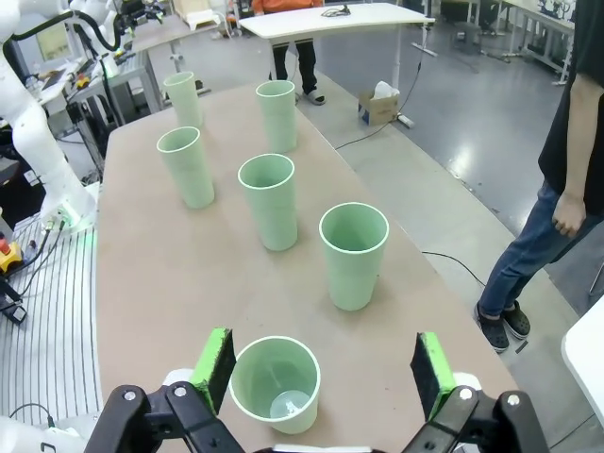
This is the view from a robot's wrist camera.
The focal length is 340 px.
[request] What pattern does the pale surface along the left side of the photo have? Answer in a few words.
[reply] Parallel lines or grooves
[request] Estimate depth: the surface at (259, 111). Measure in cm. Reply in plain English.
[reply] The surface at (259, 111) appears at a camera distance of 100.9 centimetres.
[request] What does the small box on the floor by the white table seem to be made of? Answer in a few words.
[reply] Brown cardboard
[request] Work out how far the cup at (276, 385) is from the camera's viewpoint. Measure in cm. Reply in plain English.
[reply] Measured from the camera, the cup at (276, 385) is 42.6 centimetres away.
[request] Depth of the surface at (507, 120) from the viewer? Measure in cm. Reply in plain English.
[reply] In camera coordinates, the surface at (507, 120) has a depth of 211.6 centimetres.
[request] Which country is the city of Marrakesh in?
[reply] Marrakesh is in Morocco.
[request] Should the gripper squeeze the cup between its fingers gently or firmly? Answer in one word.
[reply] Gently
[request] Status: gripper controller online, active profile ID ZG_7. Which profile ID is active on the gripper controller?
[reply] The active profile ID is ZG_7.
